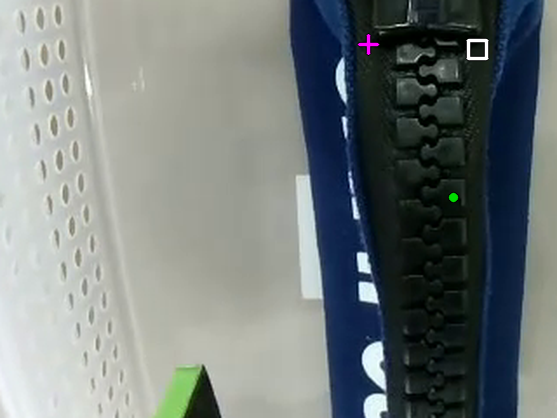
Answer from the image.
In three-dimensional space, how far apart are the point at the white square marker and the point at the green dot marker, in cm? 3.0 cm.
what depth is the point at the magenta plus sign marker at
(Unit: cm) 12.3 cm.
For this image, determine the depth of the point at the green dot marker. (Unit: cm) 12.2 cm.
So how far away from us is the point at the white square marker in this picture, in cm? 11.8 cm.
